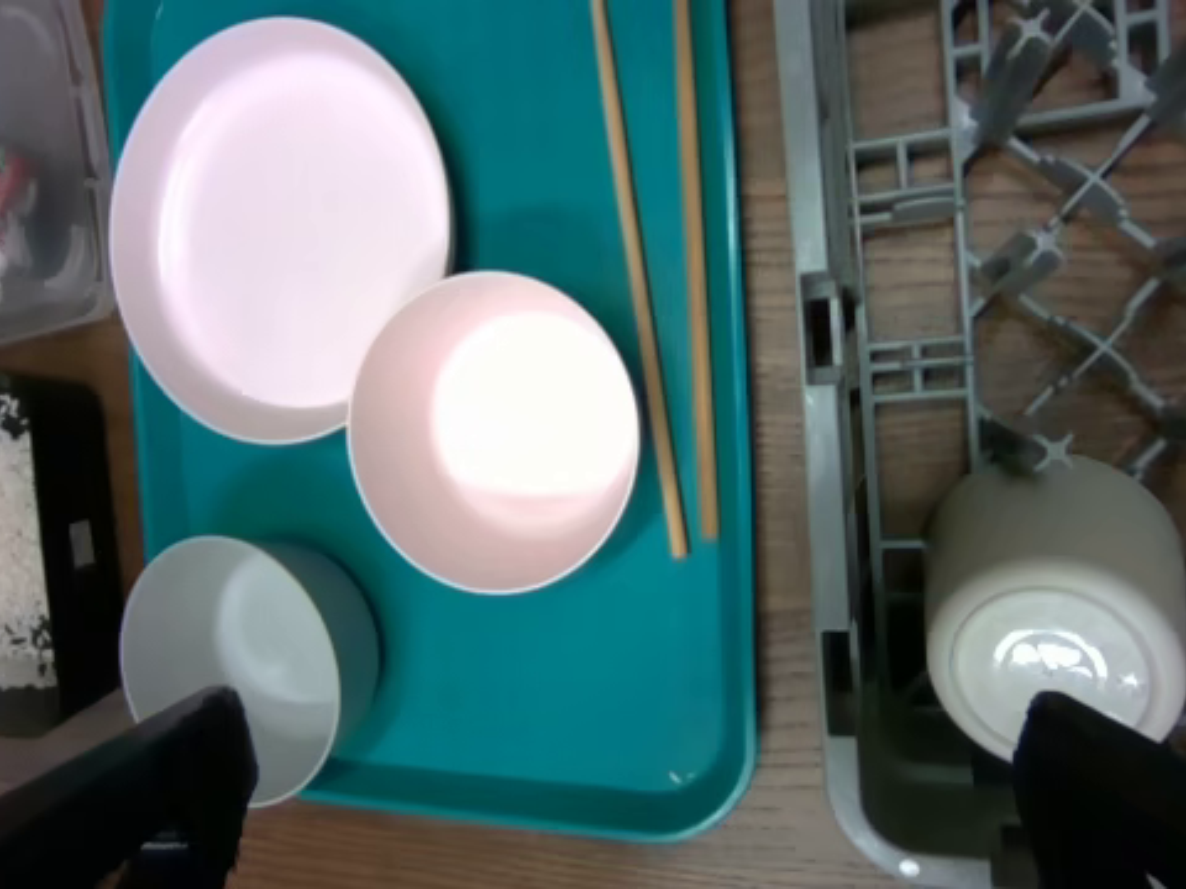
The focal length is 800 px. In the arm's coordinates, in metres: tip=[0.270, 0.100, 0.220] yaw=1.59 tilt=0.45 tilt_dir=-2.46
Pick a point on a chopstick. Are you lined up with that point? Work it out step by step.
Chopstick: pixel (673, 527)
Going straight down, the gripper lands at: (797, 487)
Error right in the image: about -0.047 m
Error up in the image: about -0.017 m
Image right, in the arm's axes = (cos(yaw), sin(yaw)) = (cos(1.59), sin(1.59)) = (-0.019, 1.000)
Image up, in the arm's axes = (-sin(yaw), cos(yaw)) = (-1.000, -0.019)
Move = error right * image right + error up * image up = -0.047 * (-0.019, 1.000) + (-0.017) * (-1.000, -0.019) = (0.018, -0.047) m
New position = tip + move = (0.270, 0.100) + (0.018, -0.047) = (0.288, 0.053) m
Length of the move = sqrt(0.018^2 + (-0.047)^2) = 0.050 m
Lined up (within 0.02 m)? 0.050 >= 0.02, so no
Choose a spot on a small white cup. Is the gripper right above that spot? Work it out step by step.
Small white cup: pixel (1058, 569)
Going straight down, the gripper lands at: (797, 487)
Error right in the image: about 0.069 m
Error up in the image: about -0.001 m
Image right, in the arm's axes = (cos(yaw), sin(yaw)) = (cos(1.59), sin(1.59)) = (-0.019, 1.000)
Image up, in the arm's axes = (-sin(yaw), cos(yaw)) = (-1.000, -0.019)
Move = error right * image right + error up * image up = 0.069 * (-0.019, 1.000) + (-0.001) * (-1.000, -0.019) = (0.000, 0.069) m
New position = tip + move = (0.270, 0.100) + (0.000, 0.069) = (0.270, 0.169) m
Length of the move = sqrt(0.000^2 + 0.069^2) = 0.069 m
Lined up (within 0.02 m)? 0.069 >= 0.02, so no
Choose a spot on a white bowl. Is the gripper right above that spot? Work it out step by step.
White bowl: pixel (245, 618)
Going straight down, the gripper lands at: (797, 487)
Error right in the image: about -0.266 m
Error up in the image: about -0.078 m
Image right, in the arm's axes = (cos(yaw), sin(yaw)) = (cos(1.59), sin(1.59)) = (-0.019, 1.000)
Image up, in the arm's axes = (-sin(yaw), cos(yaw)) = (-1.000, -0.019)
Move = error right * image right + error up * image up = -0.266 * (-0.019, 1.000) + (-0.078) * (-1.000, -0.019) = (0.083, -0.265) m
New position = tip + move = (0.270, 0.100) + (0.083, -0.265) = (0.353, -0.165) m
Length of the move = sqrt(0.083^2 + (-0.265)^2) = 0.278 m
Lined up (within 0.02 m)? 0.278 >= 0.02, so no
